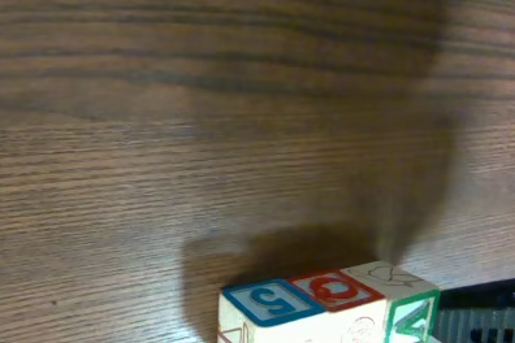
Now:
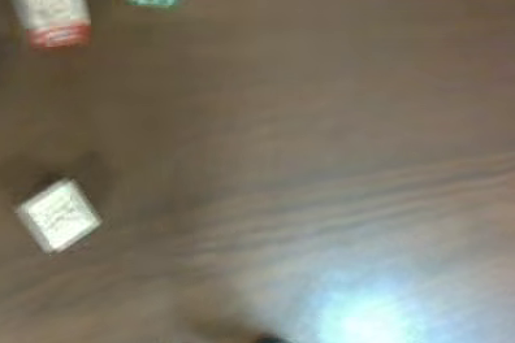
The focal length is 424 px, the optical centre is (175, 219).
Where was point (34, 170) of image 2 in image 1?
out of view
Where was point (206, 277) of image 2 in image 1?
[154, 130]
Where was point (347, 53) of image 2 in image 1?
out of view
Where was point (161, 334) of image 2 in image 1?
[42, 234]
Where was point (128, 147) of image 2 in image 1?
out of view
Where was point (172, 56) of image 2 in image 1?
out of view
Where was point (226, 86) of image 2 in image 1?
out of view
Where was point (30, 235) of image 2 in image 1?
out of view
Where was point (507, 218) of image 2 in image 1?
out of view
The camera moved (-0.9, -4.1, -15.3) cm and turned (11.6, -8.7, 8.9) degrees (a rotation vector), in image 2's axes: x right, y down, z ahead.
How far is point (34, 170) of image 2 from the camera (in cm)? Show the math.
Same point in image 1: out of view, so can't triangulate
Depth ≈ 26.1 cm
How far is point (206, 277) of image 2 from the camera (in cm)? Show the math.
Same point in image 1: (154, 130)
Lens distortion: small
Corrected for the turn = (154, 130) rotated by (-11.6, 8.7, -8.9) degrees = (212, 216)
Disparity in y = 216 - 277 = -61 px
Pixels from centre = 216 - 219 = -3 px
Depth = (focal length · move down - pixels from centre · move ahead) / disparity = (424 · (-4.1) - (-3) · (-15.3)) / (-61) = (-1738.4 - 45.9) / (-61) = -1784.3 / (-61) = 29.3 cm
